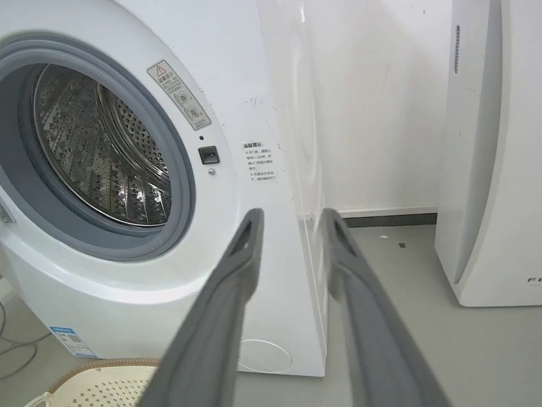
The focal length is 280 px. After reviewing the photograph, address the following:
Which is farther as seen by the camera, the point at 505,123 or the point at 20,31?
the point at 505,123

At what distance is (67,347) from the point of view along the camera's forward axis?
0.67 m

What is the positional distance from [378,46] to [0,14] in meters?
0.69

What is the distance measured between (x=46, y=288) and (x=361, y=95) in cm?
82.9

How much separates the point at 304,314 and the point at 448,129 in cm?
47.3

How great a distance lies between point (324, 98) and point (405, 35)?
0.777 ft

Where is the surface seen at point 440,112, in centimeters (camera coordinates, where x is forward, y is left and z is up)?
(69.3, -44.2, 24.0)

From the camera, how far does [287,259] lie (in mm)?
384

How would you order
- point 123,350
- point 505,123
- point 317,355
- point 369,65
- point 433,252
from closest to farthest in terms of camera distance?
point 505,123
point 317,355
point 123,350
point 369,65
point 433,252

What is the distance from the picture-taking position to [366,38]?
2.133 feet

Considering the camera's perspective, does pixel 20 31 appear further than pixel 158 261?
No

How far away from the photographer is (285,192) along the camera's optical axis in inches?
13.04

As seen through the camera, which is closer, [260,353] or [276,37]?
[276,37]

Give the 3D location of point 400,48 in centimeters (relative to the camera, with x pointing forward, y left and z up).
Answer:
(64.4, -31.2, 37.5)

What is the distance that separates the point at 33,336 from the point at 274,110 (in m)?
1.00

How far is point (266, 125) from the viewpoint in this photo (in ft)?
0.96

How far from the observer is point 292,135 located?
0.34 m

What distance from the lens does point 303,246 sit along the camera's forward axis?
1.232ft

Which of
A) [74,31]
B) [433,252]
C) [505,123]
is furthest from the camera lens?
[433,252]

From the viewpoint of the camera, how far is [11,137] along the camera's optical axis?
0.44 meters

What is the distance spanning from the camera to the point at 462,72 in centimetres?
45.9

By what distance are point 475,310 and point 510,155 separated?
1.253ft

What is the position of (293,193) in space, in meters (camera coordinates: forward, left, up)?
(0.332, -0.027, 0.013)
